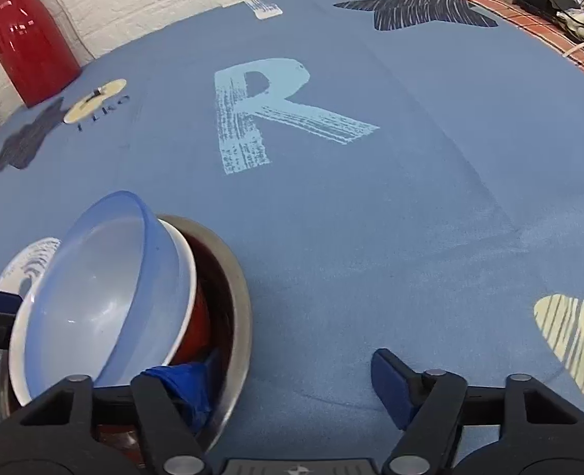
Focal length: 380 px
I want to know how far the spot at pixel x=300, y=259 is from the camera.
a. 25 inches
b. 14 inches
c. 8 inches
d. 43 inches
Answer: c
From where the camera is, is the spot at pixel x=318, y=45 the more distant one compared to the spot at pixel x=582, y=161?
a. Yes
b. No
Answer: a
I need to know: is the spot at pixel x=365, y=56 over 30 inches from the camera?
a. Yes
b. No
Answer: b
Give the 3D distance separating the spot at pixel x=540, y=418 and the spot at pixel x=365, y=56.
a. 14 inches
b. 24 inches
c. 9 inches
Answer: a
Compute the depth of the spot at pixel x=360, y=285 in camera coordinates.
a. 29 inches
b. 19 inches
c. 12 inches
d. 8 inches
Answer: d
In terms of distance to the camera, which is greater: the spot at pixel x=540, y=418 or the spot at pixel x=569, y=374?
a. the spot at pixel x=569, y=374
b. the spot at pixel x=540, y=418
Answer: a
how far between the spot at pixel x=360, y=285 and the spot at pixel x=569, y=374
a. 20 inches
b. 7 inches
c. 4 inches
d. 12 inches
Answer: c
Straight-line distance, the spot at pixel x=582, y=161 to the spot at pixel x=318, y=45?
a. 23 inches
b. 12 inches
Answer: b
